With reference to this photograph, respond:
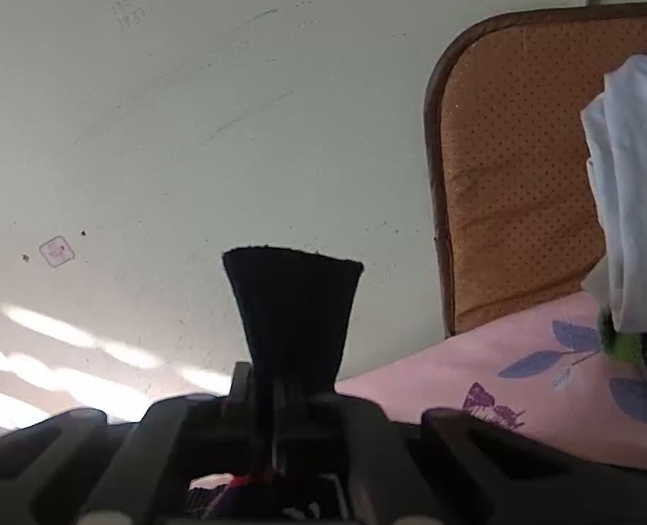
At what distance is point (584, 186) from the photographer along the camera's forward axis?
1.093 ft

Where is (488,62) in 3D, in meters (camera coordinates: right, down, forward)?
(0.109, -0.126, 0.313)

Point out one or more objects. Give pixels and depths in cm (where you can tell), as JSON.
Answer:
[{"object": "garment", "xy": [291, 304]}, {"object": "orange padded headboard", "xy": [506, 190], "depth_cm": 34.8}]

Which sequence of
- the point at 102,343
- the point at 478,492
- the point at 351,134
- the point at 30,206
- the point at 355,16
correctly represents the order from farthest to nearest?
the point at 102,343, the point at 30,206, the point at 351,134, the point at 355,16, the point at 478,492

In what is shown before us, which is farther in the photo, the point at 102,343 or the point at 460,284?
the point at 102,343

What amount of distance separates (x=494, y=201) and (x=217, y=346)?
0.27m

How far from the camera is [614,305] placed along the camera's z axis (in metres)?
0.20

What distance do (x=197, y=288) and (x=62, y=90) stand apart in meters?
0.20

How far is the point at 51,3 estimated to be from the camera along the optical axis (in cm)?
33.0

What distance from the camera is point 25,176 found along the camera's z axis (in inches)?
15.92

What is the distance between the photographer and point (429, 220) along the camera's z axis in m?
0.39

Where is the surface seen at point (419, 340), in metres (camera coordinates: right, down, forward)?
(0.081, 0.065, 0.433)

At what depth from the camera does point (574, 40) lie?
29.3 centimetres

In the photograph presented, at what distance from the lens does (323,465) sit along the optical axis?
0.09m

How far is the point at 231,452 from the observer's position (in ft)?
0.30

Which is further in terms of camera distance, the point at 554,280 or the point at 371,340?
the point at 371,340

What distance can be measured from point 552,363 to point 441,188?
14.3 centimetres

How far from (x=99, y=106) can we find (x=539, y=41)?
320 mm
